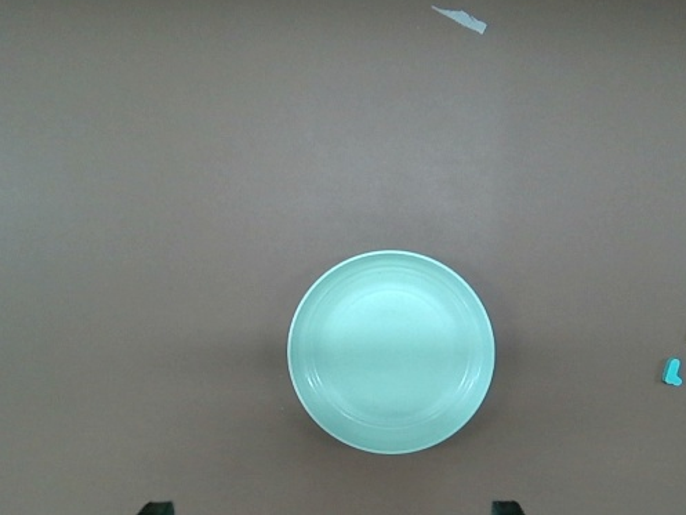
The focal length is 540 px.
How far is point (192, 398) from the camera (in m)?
0.551
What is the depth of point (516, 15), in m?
0.494
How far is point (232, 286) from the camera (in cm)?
53.5
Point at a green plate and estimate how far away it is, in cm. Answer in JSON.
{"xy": [389, 338], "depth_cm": 52.9}
